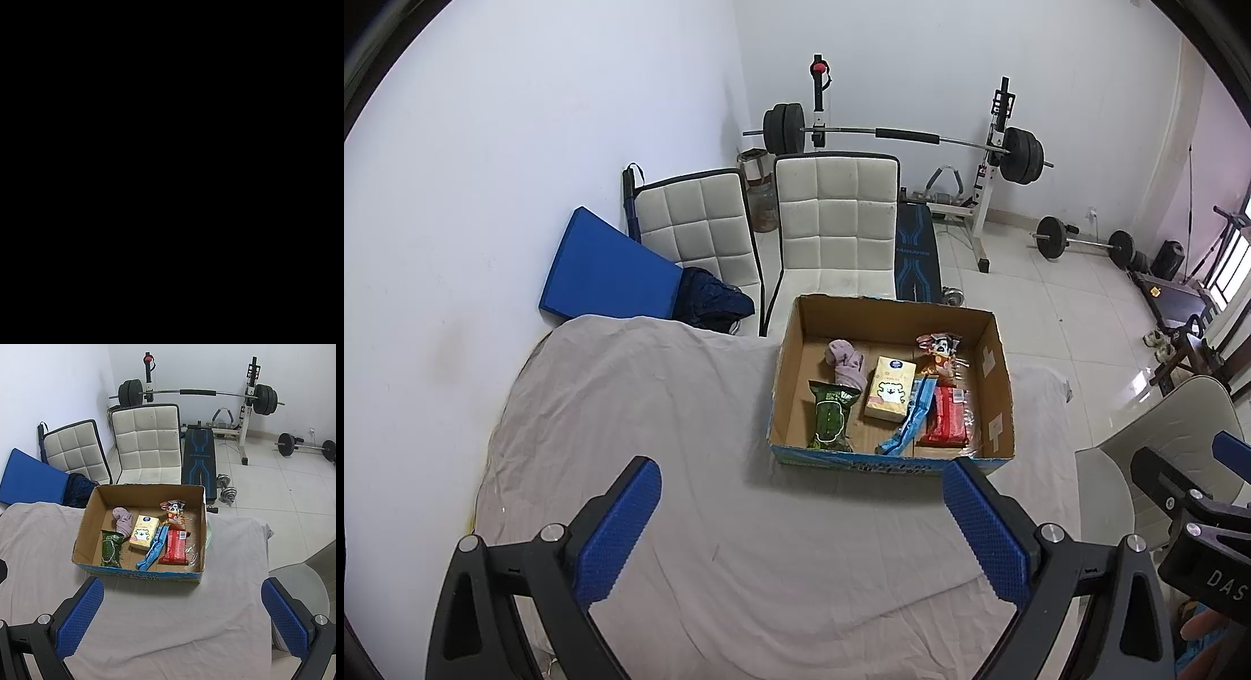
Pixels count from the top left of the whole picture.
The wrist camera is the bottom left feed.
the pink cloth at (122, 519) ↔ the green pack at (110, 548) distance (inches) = 3.8
